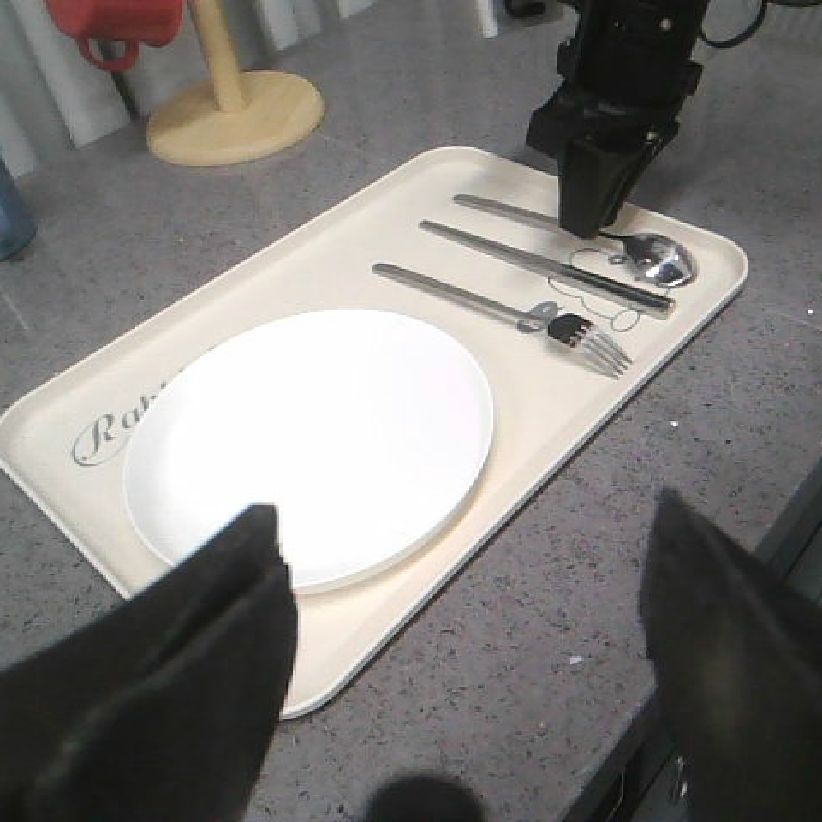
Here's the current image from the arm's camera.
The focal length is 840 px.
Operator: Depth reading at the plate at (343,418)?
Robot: Approximately 44.7 centimetres.
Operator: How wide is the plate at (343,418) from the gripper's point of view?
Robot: I'd put it at 18.2 centimetres.
